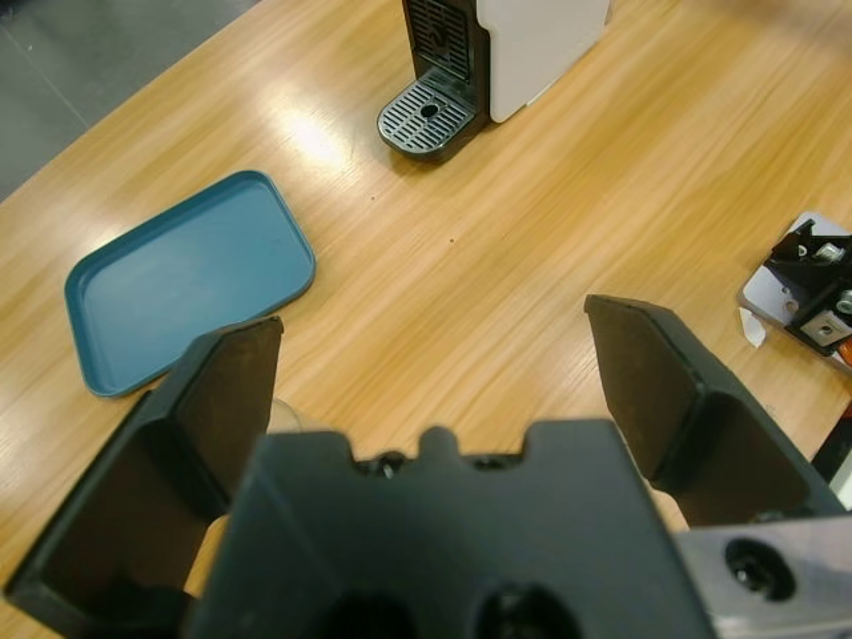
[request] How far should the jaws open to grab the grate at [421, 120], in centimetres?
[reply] It's about 7 centimetres across.
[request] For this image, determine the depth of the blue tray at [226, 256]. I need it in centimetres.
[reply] 40 centimetres, roughly.
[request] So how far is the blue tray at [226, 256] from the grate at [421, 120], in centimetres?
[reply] Approximately 24 centimetres.
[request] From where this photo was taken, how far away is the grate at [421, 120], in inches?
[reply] Roughly 15 inches.
